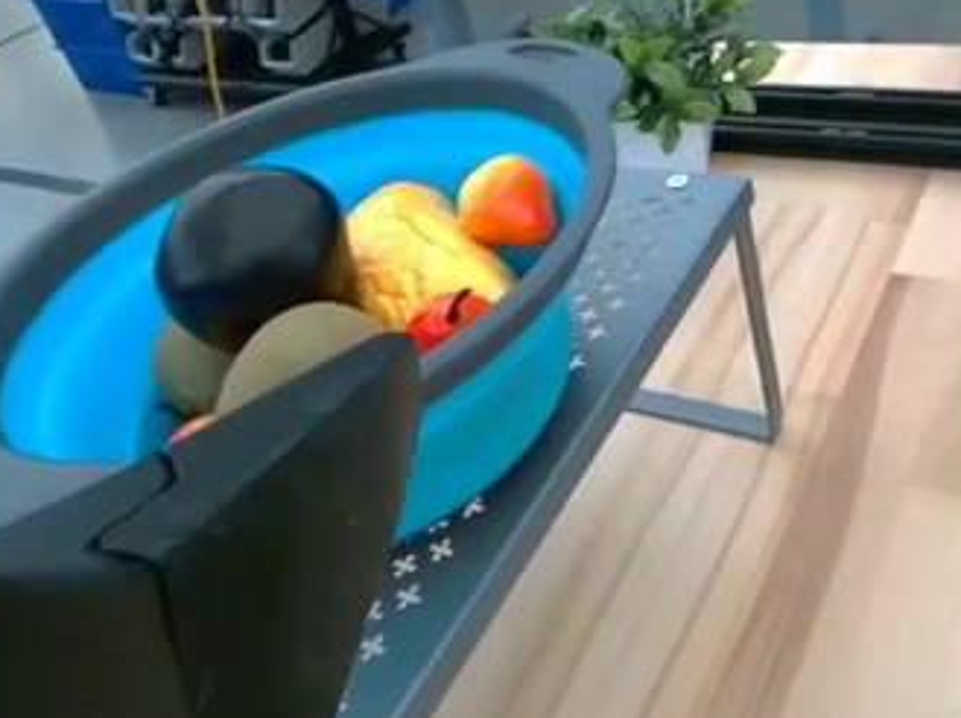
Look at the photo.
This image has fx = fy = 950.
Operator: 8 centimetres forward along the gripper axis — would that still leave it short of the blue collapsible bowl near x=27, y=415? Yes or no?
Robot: yes
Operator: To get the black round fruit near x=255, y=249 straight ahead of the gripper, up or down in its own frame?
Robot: down
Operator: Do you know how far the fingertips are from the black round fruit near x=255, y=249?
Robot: 19.0 centimetres
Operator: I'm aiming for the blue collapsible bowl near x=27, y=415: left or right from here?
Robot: left
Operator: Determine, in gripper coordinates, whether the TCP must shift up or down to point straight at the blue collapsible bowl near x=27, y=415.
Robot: down
